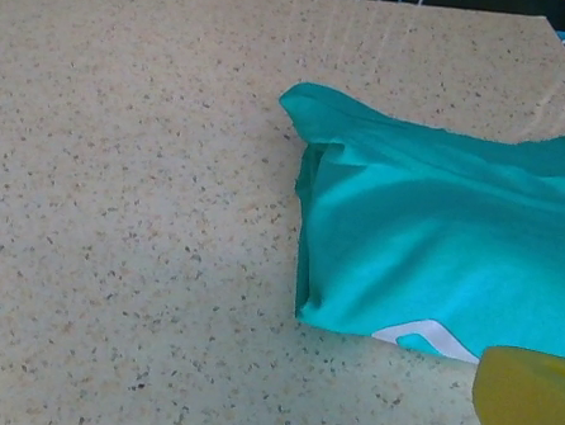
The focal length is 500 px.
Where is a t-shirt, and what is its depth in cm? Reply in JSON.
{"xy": [446, 240], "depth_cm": 19.9}
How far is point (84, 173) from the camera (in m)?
0.286
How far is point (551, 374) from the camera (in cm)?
7.6
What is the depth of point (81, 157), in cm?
29.4
